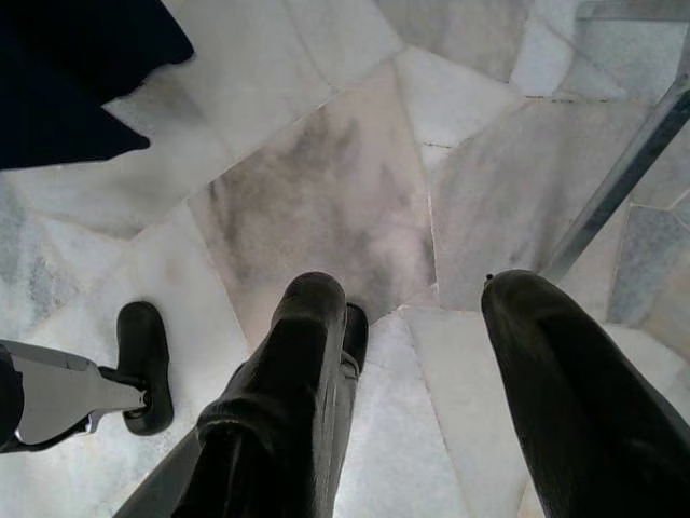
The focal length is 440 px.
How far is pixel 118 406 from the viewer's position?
0.527 metres

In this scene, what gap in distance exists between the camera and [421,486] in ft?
2.045

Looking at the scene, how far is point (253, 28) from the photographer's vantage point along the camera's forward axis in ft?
2.159

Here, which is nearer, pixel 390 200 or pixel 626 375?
pixel 626 375

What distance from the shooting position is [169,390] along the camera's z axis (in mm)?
646

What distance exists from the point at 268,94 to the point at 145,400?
1.556 ft

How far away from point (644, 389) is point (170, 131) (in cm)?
70.5

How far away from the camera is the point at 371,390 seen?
0.631m

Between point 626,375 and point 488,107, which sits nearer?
point 626,375

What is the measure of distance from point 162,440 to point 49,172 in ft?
1.480

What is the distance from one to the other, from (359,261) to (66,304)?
46.0 centimetres

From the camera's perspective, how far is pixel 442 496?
0.621m

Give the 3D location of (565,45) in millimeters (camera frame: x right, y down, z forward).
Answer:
(320, -301, 628)

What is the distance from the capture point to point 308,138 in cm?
64.7

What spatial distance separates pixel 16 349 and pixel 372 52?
57.1 cm

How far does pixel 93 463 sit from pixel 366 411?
1.402 ft

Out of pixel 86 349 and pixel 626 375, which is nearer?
pixel 626 375

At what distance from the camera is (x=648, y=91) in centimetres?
61.8

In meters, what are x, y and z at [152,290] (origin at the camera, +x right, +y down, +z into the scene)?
(-0.294, 0.057, 0.657)

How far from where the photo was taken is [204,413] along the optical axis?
67mm

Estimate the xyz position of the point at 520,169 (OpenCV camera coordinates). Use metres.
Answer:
(0.252, -0.120, 0.626)
